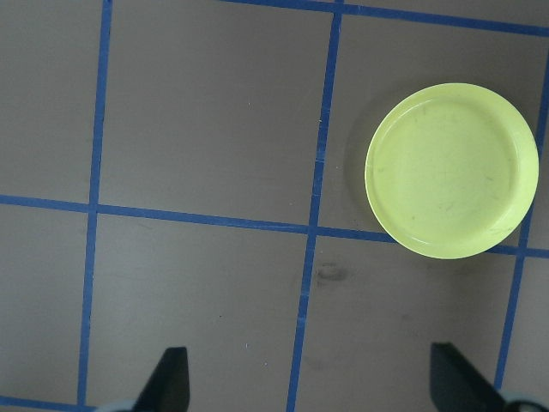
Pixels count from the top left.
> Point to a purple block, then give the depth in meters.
I can't find the purple block in this picture.
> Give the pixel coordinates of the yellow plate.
452,170
